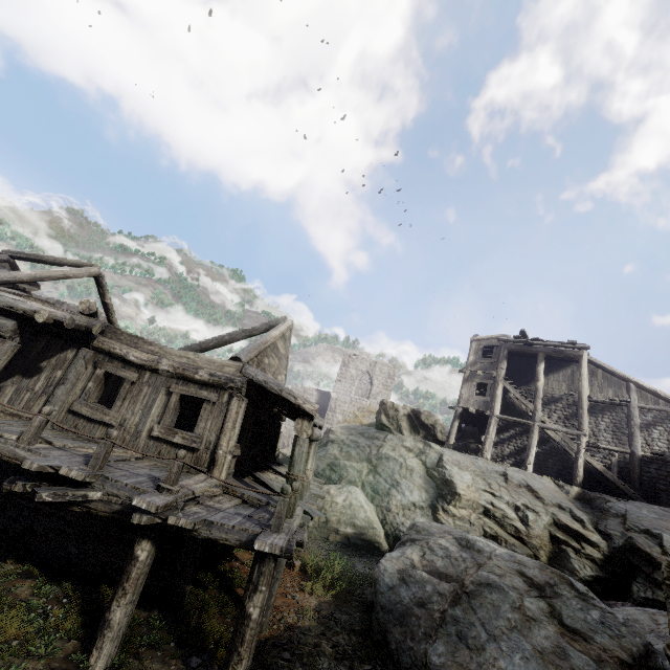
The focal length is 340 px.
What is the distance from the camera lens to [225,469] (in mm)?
8539

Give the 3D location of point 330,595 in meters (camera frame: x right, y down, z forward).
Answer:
(-0.14, 7.51, 9.67)

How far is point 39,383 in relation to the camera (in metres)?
9.25

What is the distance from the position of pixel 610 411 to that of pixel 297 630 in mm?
22389

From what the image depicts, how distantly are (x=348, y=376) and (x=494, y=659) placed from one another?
29837mm

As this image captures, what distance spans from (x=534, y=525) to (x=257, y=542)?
47.0 ft

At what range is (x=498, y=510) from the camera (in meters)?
15.0

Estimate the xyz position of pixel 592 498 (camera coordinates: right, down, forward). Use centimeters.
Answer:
(1278, 815, 1666)

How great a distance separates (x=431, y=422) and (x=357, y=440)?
4662 millimetres

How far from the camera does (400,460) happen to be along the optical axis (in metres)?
17.9

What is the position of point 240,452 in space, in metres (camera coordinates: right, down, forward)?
(-2.91, 3.62, 10.30)

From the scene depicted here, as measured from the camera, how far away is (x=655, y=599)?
1170 cm

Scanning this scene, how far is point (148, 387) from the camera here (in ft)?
30.6

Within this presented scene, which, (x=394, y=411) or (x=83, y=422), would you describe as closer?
(x=83, y=422)

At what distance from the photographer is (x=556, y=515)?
14844 millimetres

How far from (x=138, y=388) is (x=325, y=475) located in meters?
13.1

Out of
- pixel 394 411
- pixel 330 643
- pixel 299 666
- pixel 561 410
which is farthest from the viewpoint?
pixel 561 410

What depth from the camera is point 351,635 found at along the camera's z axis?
8.14 meters

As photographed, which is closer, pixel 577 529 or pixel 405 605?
pixel 405 605

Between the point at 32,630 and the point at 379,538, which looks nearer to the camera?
the point at 32,630

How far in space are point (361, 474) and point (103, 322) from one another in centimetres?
1430

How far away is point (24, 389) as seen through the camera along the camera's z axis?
918 centimetres

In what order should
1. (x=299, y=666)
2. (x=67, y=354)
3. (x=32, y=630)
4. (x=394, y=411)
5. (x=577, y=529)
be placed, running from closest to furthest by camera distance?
(x=32, y=630)
(x=299, y=666)
(x=67, y=354)
(x=577, y=529)
(x=394, y=411)
